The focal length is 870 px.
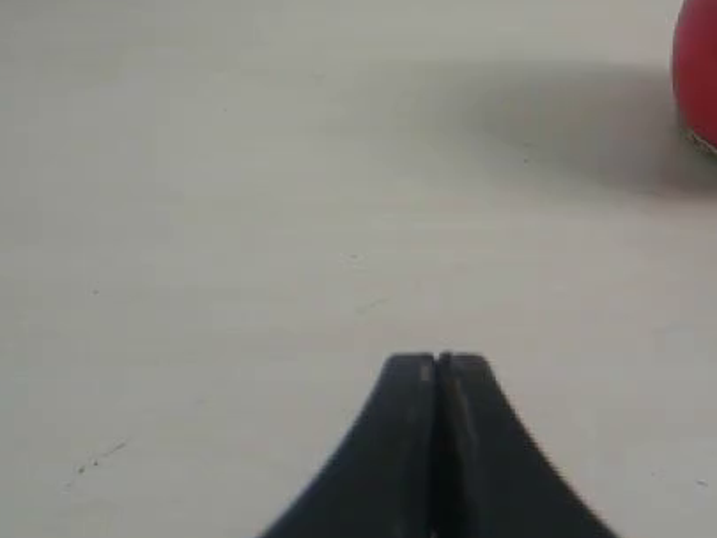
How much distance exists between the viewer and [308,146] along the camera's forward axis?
49.2cm

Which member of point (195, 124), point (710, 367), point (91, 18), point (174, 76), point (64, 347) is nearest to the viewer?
point (710, 367)

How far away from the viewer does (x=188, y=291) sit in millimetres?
405

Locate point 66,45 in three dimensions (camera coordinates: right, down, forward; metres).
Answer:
(-0.197, -0.152, 0.602)

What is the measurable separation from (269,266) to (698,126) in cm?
23.9

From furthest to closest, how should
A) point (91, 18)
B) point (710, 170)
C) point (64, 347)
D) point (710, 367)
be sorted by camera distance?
point (91, 18) > point (710, 170) > point (64, 347) > point (710, 367)

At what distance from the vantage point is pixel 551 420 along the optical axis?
0.337 m

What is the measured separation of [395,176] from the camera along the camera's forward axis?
0.465 m

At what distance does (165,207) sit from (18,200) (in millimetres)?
76

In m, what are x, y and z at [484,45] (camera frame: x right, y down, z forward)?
(0.085, -0.152, 0.577)

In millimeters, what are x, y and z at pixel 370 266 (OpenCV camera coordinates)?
(6, -1, 411)

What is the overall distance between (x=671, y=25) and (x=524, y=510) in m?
0.582

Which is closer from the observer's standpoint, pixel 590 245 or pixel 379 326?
pixel 379 326

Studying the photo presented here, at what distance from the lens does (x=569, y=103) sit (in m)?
0.514

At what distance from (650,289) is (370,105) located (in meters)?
0.213

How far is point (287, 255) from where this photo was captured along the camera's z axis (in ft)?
1.376

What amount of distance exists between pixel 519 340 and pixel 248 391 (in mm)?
113

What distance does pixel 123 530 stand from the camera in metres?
0.316

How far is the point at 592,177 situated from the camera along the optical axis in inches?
17.90

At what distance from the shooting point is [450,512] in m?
0.093

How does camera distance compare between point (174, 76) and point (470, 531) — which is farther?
point (174, 76)

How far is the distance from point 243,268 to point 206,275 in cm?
1.7

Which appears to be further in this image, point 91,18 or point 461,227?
point 91,18
